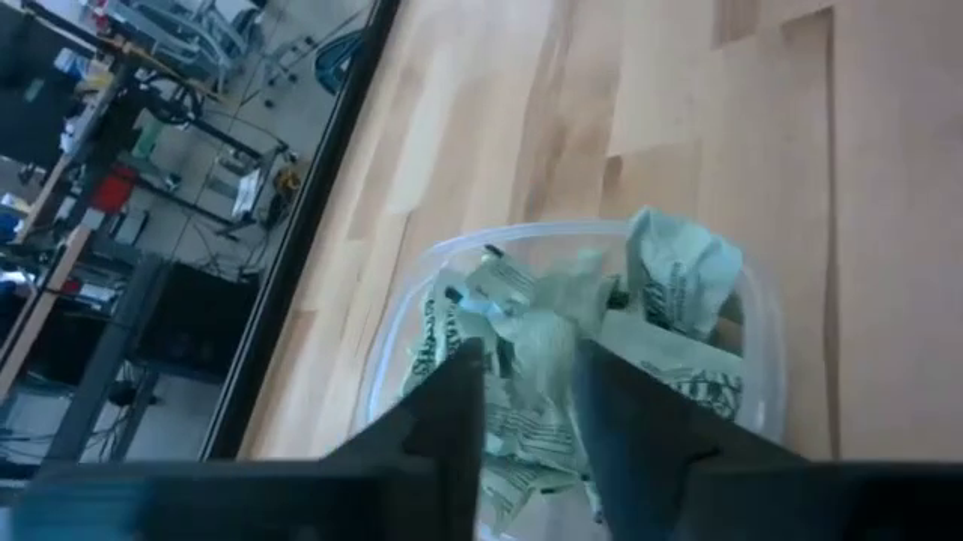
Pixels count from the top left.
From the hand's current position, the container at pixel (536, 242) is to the right.
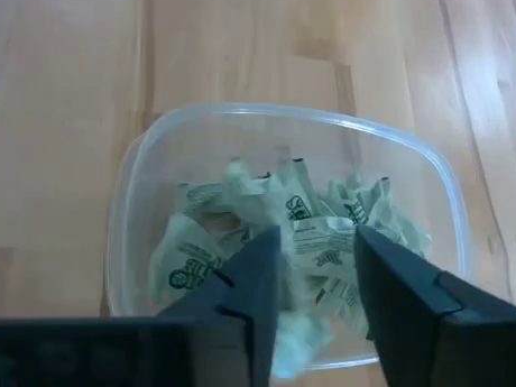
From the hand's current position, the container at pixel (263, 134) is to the left.
